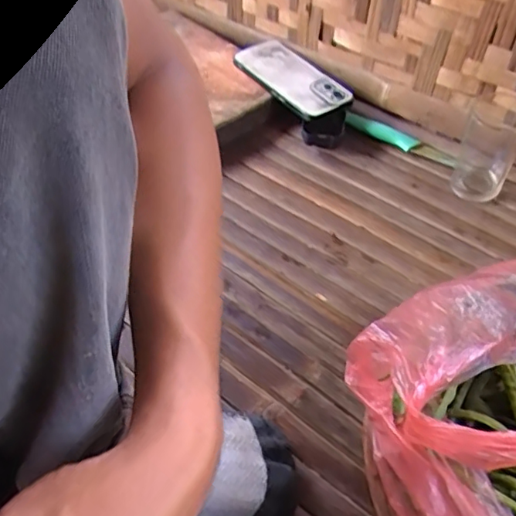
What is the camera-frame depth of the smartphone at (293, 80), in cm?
72.9
